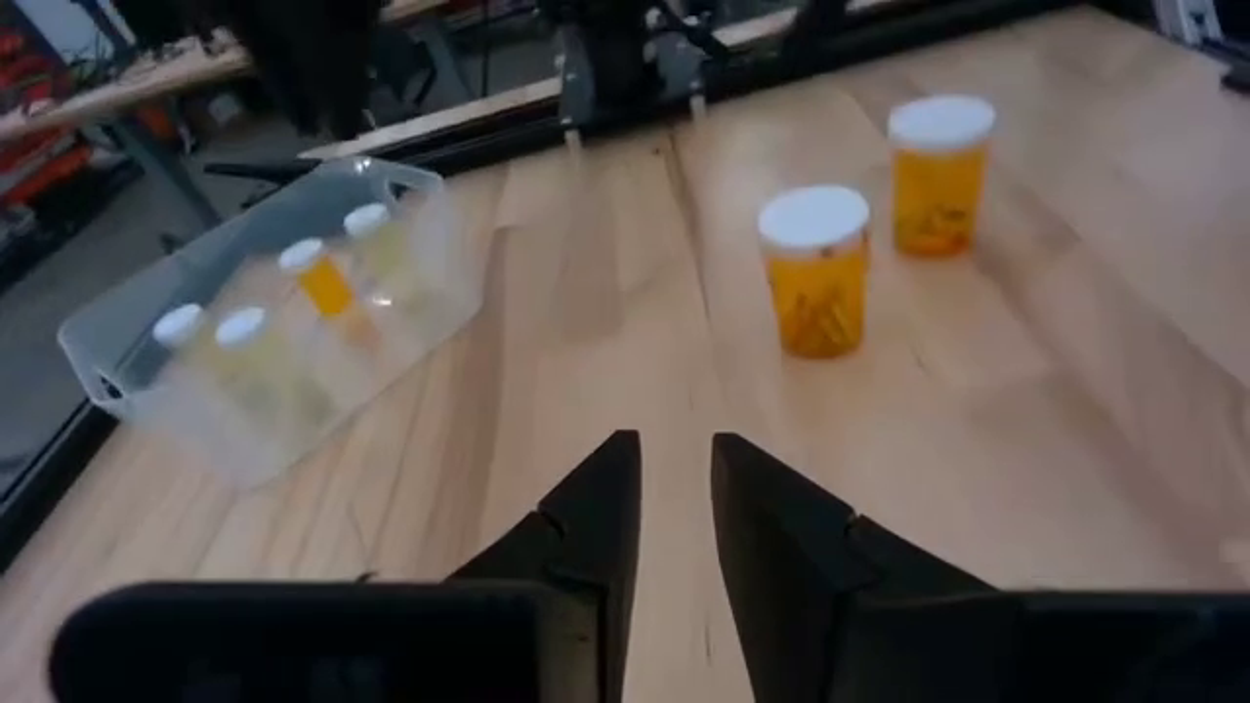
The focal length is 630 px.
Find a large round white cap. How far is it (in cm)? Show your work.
Position in the image: (301, 254)
Edge pixels: (279, 267), (323, 245)
Apparent size = sqrt((323 - 279)^2 + (267 - 245)^2) = 49 px
True size: about 2.7 cm
Depth = focal length * true size / apparent size = 630 * 2.7 / 49 = 34.7 cm
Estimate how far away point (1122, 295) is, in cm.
27.6
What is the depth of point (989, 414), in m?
0.25
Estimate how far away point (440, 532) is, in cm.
28.1
